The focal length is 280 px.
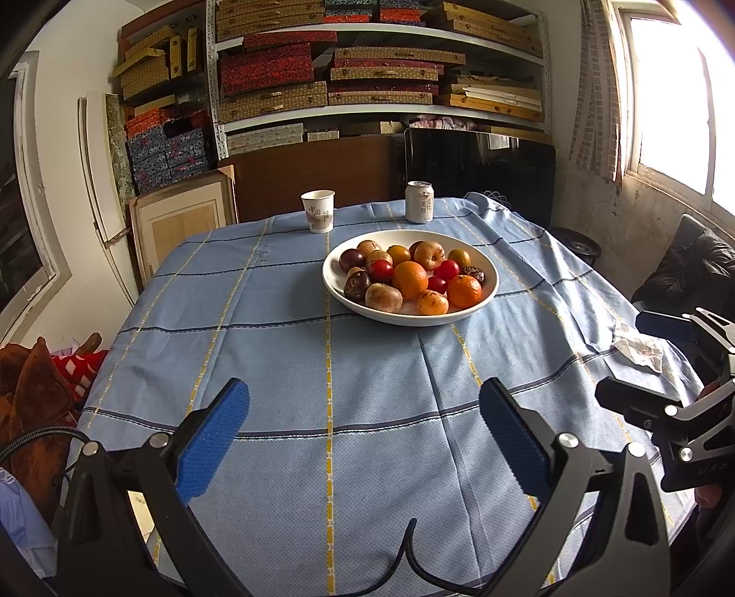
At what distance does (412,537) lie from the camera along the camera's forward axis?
15.1cm

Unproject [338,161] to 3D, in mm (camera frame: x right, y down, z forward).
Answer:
(-124, -697, 1275)

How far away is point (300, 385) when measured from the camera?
0.283 metres

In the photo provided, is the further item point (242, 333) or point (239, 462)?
point (242, 333)

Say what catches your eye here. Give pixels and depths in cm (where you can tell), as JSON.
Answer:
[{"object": "brown plush toy", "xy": [32, 404]}, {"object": "white bowl", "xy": [489, 269], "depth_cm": 39.8}, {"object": "drink can", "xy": [419, 202], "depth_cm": 59.8}, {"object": "paper cup", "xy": [318, 211], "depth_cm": 57.6}, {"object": "crumpled tissue", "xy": [640, 347]}]

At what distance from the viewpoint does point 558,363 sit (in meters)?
0.271

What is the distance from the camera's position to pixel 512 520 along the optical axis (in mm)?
147

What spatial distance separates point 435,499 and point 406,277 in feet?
0.828

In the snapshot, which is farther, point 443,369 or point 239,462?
point 443,369

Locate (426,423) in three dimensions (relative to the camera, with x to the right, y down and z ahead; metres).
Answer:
(0.058, 0.111, 0.239)

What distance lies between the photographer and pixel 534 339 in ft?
1.038

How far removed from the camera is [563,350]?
0.280 m

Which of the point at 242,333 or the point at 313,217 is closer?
the point at 242,333

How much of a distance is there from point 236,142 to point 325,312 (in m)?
1.289

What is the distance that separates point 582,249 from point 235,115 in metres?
1.899

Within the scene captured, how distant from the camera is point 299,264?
1.622 feet

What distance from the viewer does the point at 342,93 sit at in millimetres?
1095

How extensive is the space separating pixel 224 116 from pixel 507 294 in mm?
1427
